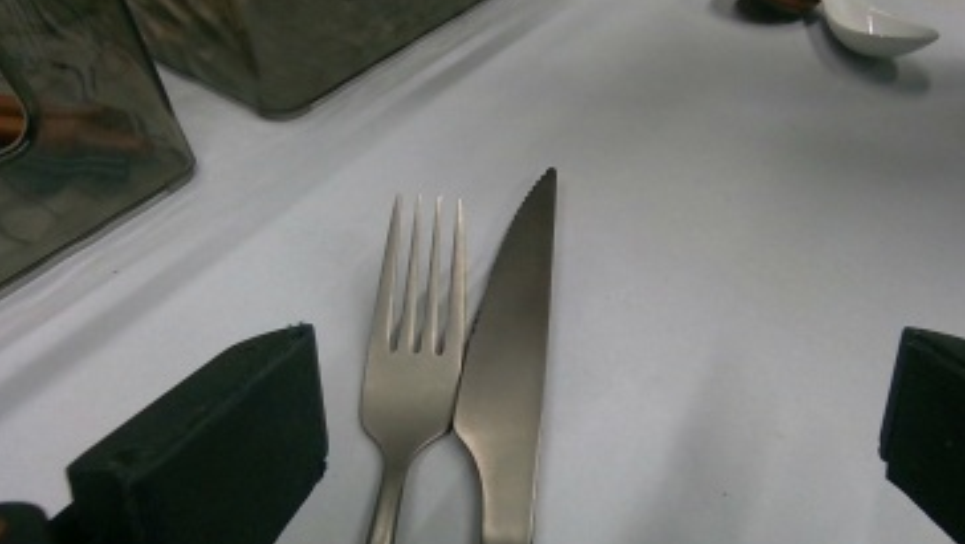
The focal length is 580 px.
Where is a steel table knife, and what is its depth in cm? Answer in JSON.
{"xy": [499, 407], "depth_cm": 14.1}
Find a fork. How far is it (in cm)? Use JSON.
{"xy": [412, 370], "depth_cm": 14.5}
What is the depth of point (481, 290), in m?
0.167
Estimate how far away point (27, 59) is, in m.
0.129
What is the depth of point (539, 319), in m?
0.158
